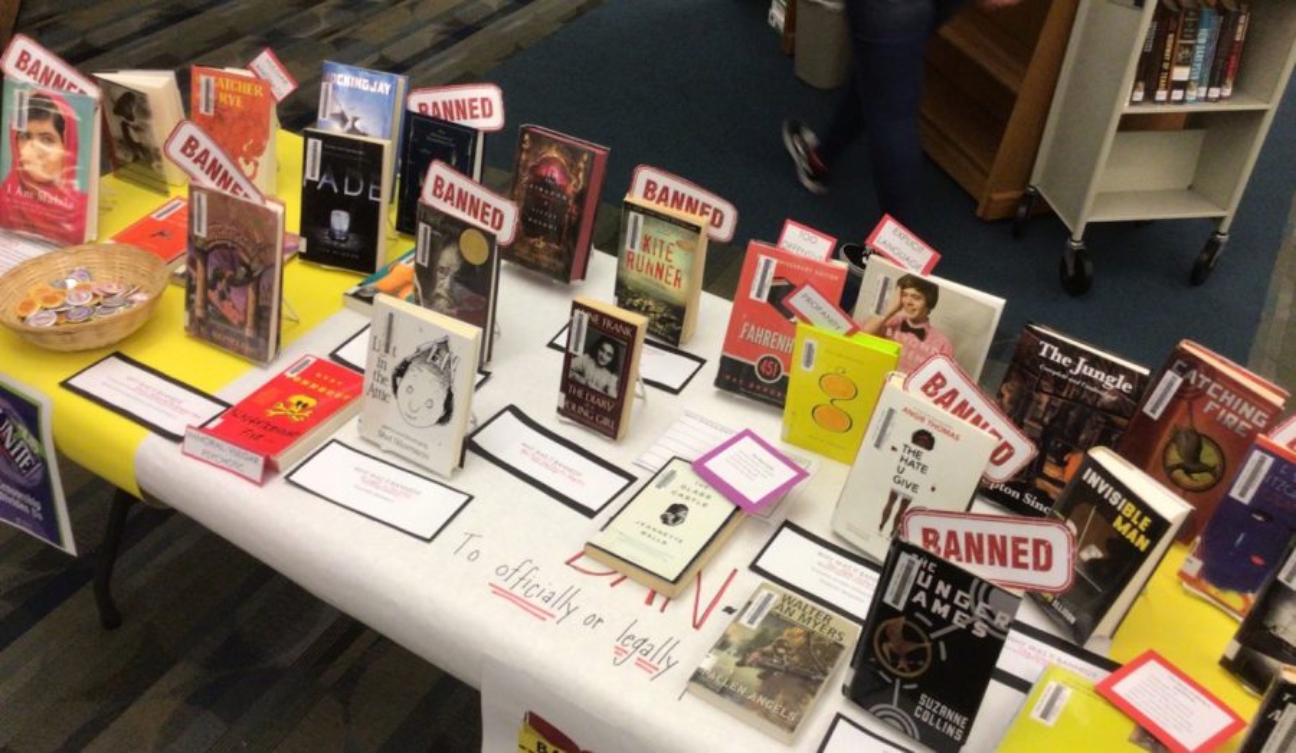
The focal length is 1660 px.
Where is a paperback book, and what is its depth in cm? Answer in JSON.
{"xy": [774, 661], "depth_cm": 189.0}
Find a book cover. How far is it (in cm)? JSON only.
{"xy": [1200, 426], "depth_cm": 199.1}
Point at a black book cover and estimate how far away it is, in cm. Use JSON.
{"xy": [343, 200], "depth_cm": 243.3}
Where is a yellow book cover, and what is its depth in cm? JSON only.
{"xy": [834, 389], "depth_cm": 214.1}
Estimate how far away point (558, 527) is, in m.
2.067
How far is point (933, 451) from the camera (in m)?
1.945
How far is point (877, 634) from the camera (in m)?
1.820
